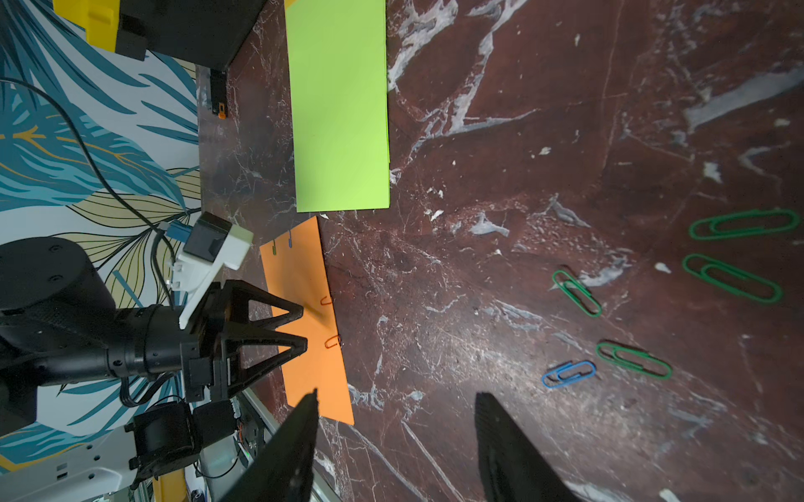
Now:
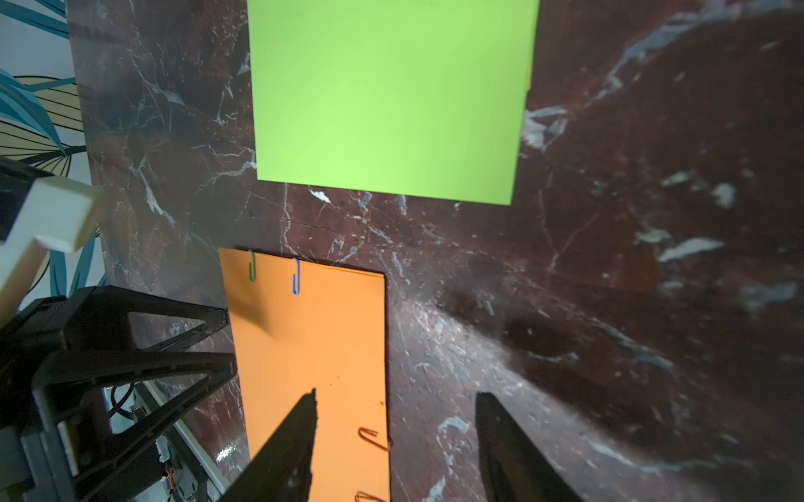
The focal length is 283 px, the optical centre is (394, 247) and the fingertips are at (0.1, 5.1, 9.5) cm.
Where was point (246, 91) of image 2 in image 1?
[292, 169]
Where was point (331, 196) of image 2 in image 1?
[329, 215]
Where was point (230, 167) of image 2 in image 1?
[284, 208]
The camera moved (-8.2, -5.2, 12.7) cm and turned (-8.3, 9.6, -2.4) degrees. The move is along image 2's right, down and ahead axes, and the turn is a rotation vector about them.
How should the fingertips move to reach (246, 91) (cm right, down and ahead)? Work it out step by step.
Match in image 1: (292, 169)
Lens distortion: small
Without the rotation = (292, 169) rotated by (8.3, -9.6, 2.4) degrees = (231, 108)
Parallax in y = 108 - 91 = 17 px
Pixels from centre = 108 - 247 = -139 px
Depth = (focal length * move down - pixels from centre * move ahead) / parallax = (283 * (-5.2) - (-139) * 12.7) / 17 = (-1471.6 - (-1765.3)) / 17 = 293.7 / 17 = 17.3 cm
Right of the camera ~ -9.0 cm
Down from the camera ~ -8.8 cm
Offset = (right, down, depth) - fingertips = (-9.0, -8.8, 17.3) - (0.1, 5.1, 9.5) = (-9.1, -13.9, 7.8) cm
Between the fingers? no
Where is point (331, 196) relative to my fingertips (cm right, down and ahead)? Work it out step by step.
Match in image 1: (329, 215)
Lens distortion: small
Without the rotation = (329, 215) rotated by (8.3, -9.6, 2.4) degrees = (276, 165)
Parallax in x = 276 - 331 = -55 px
Pixels from centre = 276 - 394 = -118 px
Depth = (focal length * move right - pixels from centre * move ahead) / parallax = (283 * (-8.2) - (-118) * 12.7) / (-55) = (-2320.6 - (-1498.6)) / (-55) = -822 / (-55) = 14.9 cm
Right of the camera ~ -3.3 cm
Down from the camera ~ -2.5 cm
Offset = (right, down, depth) - fingertips = (-3.3, -2.5, 14.9) - (0.1, 5.1, 9.5) = (-3.4, -7.6, 5.4) cm
Between the fingers? no
